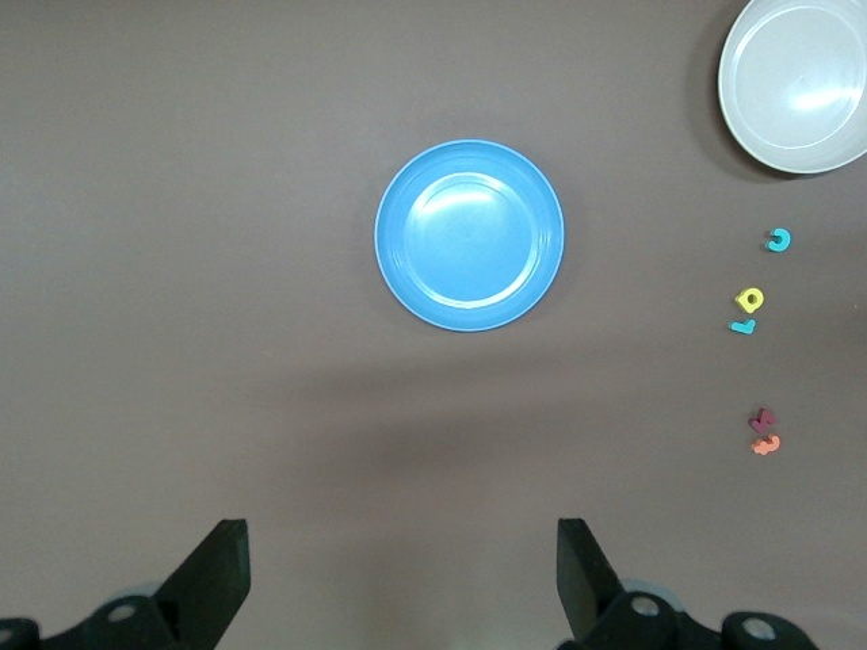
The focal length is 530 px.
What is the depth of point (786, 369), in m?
0.600
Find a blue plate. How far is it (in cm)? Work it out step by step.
Location: (468, 236)
Edges: (470, 140), (470, 331)
Span in the image = 331 - 140 = 191 px
Real span ~ 19.8 cm
Depth = focal length * real span / span in the image = 530 * 19.8 / 191 = 54.9 cm
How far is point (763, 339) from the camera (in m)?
0.594
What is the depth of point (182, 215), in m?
0.561
